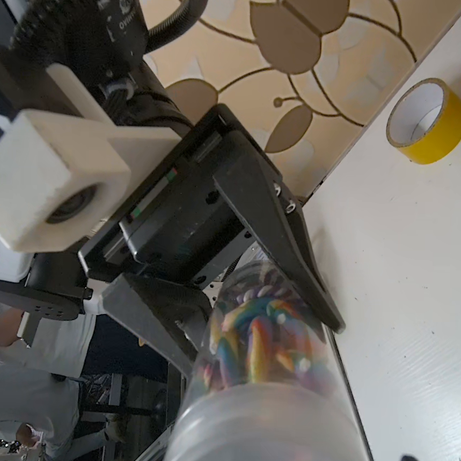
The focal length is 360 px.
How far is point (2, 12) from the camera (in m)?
0.18
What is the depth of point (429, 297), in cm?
43.2
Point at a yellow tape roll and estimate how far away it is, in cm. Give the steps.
Pixel: (421, 116)
Endpoints: (401, 97), (453, 149)
Size in the image = sqrt((453 - 401)**2 + (149 - 97)**2) = 74 px
Real size ~ 10.1 cm
Depth = focal length * real size / size in the image = 360 * 10.1 / 74 = 49.1 cm
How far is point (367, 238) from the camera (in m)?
0.54
